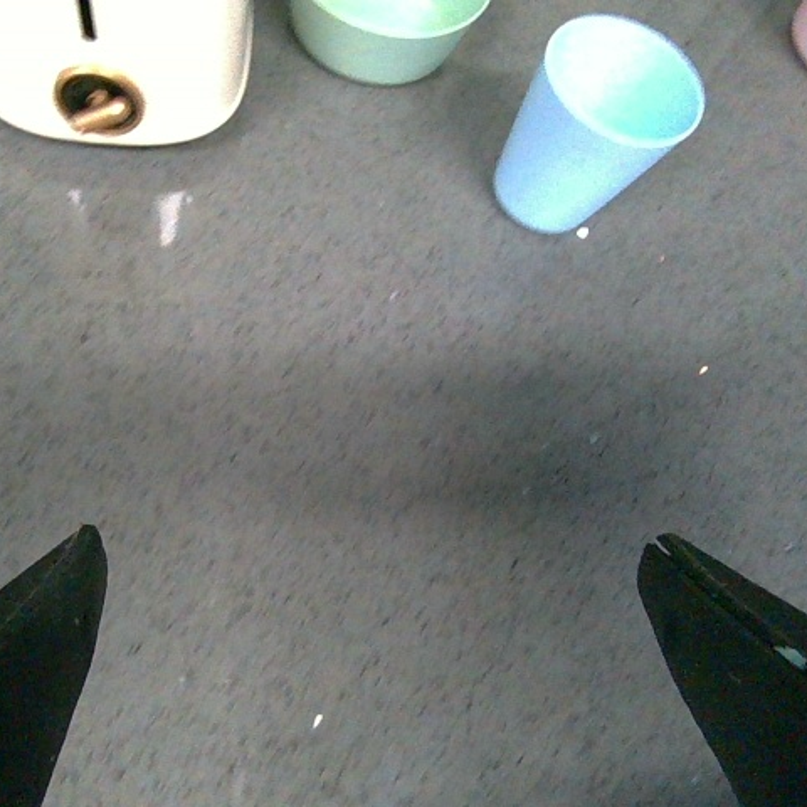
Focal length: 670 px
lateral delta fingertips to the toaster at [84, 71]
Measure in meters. Maybe 0.099 meters to the left.
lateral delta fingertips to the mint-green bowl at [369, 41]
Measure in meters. Maybe 0.024 meters to the right.
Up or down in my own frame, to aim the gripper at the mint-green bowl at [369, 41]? Move the gripper up.
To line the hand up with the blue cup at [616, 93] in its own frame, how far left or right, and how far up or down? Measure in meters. Shift 0.147 meters to the right and 0.041 meters up.
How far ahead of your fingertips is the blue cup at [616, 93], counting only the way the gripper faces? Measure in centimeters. Estimated 29.1 centimeters.
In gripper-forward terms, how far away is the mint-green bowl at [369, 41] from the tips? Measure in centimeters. The mint-green bowl at [369, 41]: 31.6 centimeters.
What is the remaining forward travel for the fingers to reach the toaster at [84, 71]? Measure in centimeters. Roughly 22.9 centimeters ahead of the tips.
